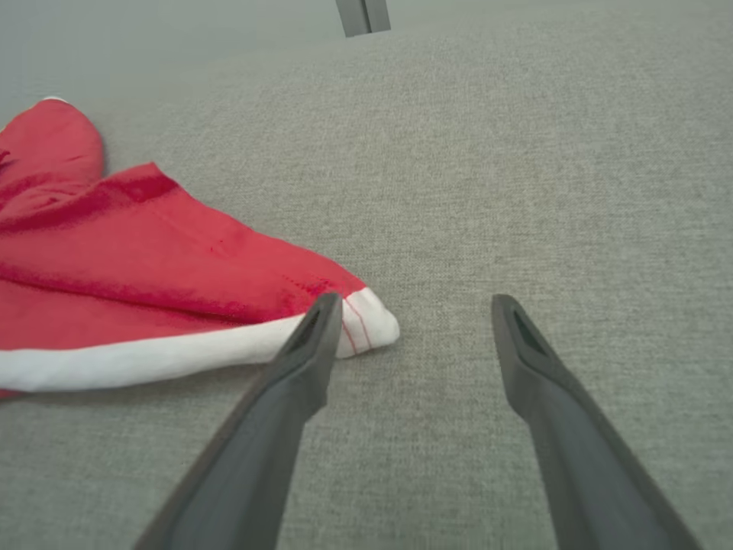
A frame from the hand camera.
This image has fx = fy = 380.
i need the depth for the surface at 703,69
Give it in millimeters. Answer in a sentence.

Seen from the camera, the surface at 703,69 lies at a depth of 171mm.

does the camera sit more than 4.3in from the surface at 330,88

Yes.

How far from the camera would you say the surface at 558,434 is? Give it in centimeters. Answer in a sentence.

The surface at 558,434 is at a depth of 6.6cm.

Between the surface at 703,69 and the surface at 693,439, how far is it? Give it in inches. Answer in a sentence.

The distance of the surface at 693,439 from the surface at 703,69 is about 7.5in.

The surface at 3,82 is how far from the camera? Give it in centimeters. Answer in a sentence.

From the viewpoint of this photo, the surface at 3,82 is 77.5cm away.

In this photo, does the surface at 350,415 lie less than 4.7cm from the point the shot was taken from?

No.

